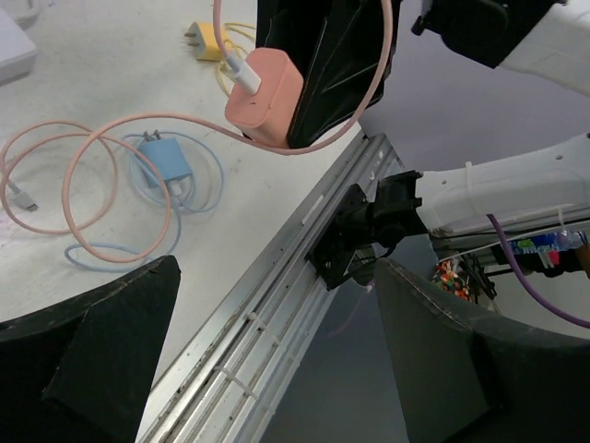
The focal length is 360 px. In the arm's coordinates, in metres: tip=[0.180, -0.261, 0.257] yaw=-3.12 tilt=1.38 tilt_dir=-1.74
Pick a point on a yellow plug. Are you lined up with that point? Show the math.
Yellow plug: at (199, 34)
Where the gripper would land if lowered straight down: (86, 325)
Gap right in the image ≈ 0.042 m
Gap up in the image ≈ 0.356 m
Image right, in the arm's axes = (cos(yaw), sin(yaw)) = (cos(-3.12), sin(-3.12)) = (-1.000, -0.022)
Image up, in the arm's axes = (-sin(yaw), cos(yaw)) = (0.022, -1.000)
Move = gap right * image right + gap up * image up = 0.042 * (-1.000, -0.022) + 0.356 * (0.022, -1.000) = (-0.034, -0.357) m
Target = tip + move = (0.180, -0.261) + (-0.034, -0.357) = (0.146, -0.618) m
Length of the move = sqrt((-0.034)^2 + (-0.357)^2) = 0.359 m
Lined up (within 0.02 m)? 0.359 >= 0.02, so no
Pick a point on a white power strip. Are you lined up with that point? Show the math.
White power strip: at (17, 48)
Where the gripper would land if lowered straight down: (86, 325)
Gap right in the image ≈ -0.111 m
Gap up in the image ≈ 0.205 m
Image right, in the arm's axes = (cos(yaw), sin(yaw)) = (cos(-3.12), sin(-3.12)) = (-1.000, -0.022)
Image up, in the arm's axes = (-sin(yaw), cos(yaw)) = (0.022, -1.000)
Move = gap right * image right + gap up * image up = -0.111 * (-1.000, -0.022) + 0.205 * (0.022, -1.000) = (0.116, -0.203) m
Target = tip + move = (0.180, -0.261) + (0.116, -0.203) = (0.296, -0.464) m
Length of the move = sqrt(0.116^2 + (-0.203)^2) = 0.234 m
Lined up (within 0.02 m)? 0.234 >= 0.02, so no
